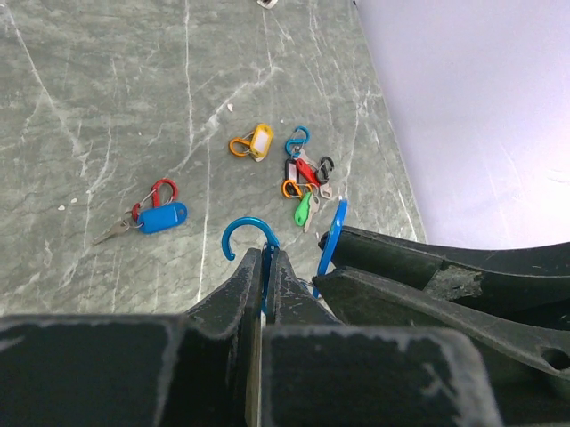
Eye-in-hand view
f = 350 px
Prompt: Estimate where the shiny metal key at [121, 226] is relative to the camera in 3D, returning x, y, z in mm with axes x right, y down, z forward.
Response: (-139, 9, 297)

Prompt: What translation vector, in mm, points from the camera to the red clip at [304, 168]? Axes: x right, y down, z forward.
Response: (26, -60, 447)

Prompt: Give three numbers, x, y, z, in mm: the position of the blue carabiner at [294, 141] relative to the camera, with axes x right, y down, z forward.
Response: (13, -94, 446)

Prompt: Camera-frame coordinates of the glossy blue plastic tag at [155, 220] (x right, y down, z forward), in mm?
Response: (-114, 4, 310)

